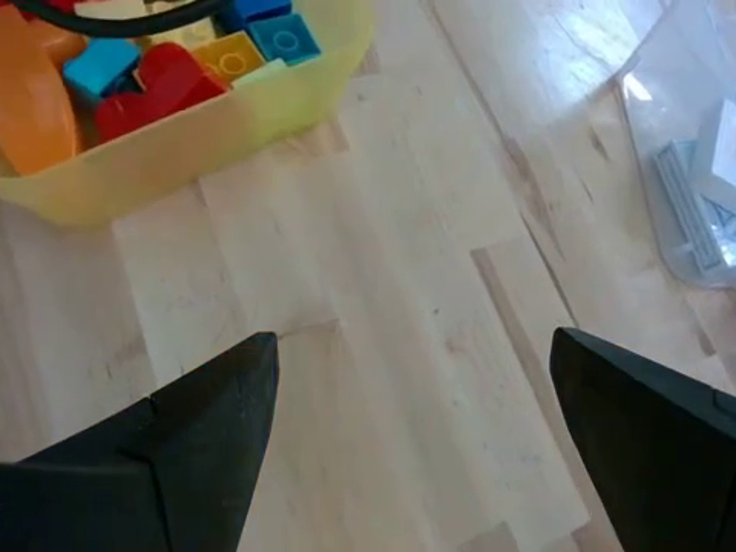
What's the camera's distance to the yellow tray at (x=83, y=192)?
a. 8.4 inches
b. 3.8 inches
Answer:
a. 8.4 inches
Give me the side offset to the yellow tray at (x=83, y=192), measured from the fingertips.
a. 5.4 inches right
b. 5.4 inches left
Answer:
b. 5.4 inches left
